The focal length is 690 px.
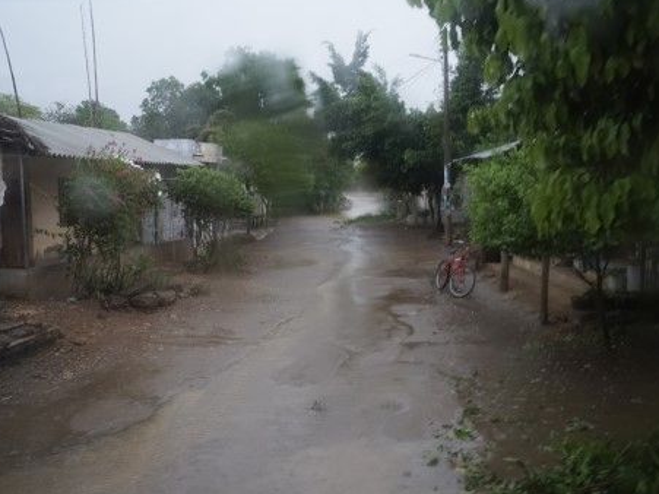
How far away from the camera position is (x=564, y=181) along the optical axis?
270 cm

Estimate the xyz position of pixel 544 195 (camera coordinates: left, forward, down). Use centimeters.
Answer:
(-87, 280, -21)

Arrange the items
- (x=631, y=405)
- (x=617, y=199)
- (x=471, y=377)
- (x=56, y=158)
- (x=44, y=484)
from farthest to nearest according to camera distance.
1. (x=56, y=158)
2. (x=471, y=377)
3. (x=631, y=405)
4. (x=44, y=484)
5. (x=617, y=199)

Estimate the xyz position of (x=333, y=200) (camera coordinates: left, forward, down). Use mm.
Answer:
(-152, 24440, -1630)

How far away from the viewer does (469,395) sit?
22.4 feet

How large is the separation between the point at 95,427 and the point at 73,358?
2587 millimetres

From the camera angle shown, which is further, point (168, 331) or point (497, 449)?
point (168, 331)

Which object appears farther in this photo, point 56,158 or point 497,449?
point 56,158

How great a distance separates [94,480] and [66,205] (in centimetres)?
705

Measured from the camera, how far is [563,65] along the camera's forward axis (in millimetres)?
2475

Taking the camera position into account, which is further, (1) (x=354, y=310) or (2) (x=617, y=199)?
(1) (x=354, y=310)

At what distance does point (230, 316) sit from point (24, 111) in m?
33.4

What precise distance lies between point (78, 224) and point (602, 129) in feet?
32.8

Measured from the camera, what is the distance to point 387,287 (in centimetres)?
1403

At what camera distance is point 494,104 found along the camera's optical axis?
10.4 ft

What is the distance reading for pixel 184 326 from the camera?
1030 centimetres

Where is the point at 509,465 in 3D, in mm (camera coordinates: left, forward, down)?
(-1281, 4920, 1558)

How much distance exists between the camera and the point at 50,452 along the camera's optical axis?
5.54 m

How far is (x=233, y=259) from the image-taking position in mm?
17018

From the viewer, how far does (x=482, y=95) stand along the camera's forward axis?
23074 millimetres

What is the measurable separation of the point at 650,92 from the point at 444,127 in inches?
795

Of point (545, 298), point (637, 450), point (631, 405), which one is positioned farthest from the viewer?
point (545, 298)

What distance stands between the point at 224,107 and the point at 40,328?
621 cm
